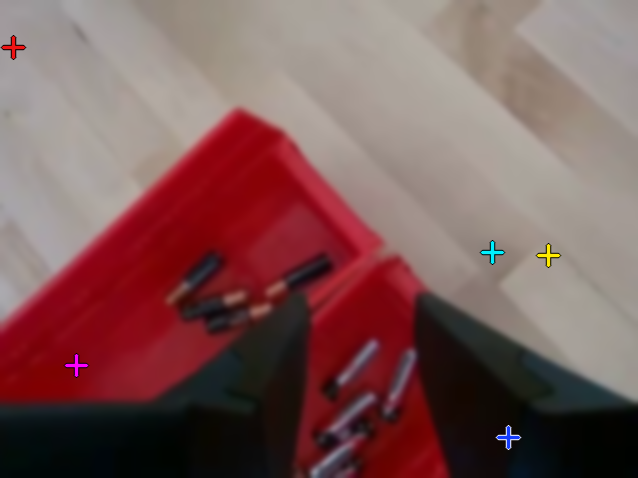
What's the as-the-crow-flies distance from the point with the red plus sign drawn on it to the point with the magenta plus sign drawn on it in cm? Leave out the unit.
27.1
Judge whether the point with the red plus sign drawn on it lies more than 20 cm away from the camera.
Yep
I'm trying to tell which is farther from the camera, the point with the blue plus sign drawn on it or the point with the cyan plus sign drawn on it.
point with the cyan plus sign drawn on it
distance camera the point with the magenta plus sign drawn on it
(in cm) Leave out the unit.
31.1
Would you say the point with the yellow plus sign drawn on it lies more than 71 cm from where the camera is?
Nope
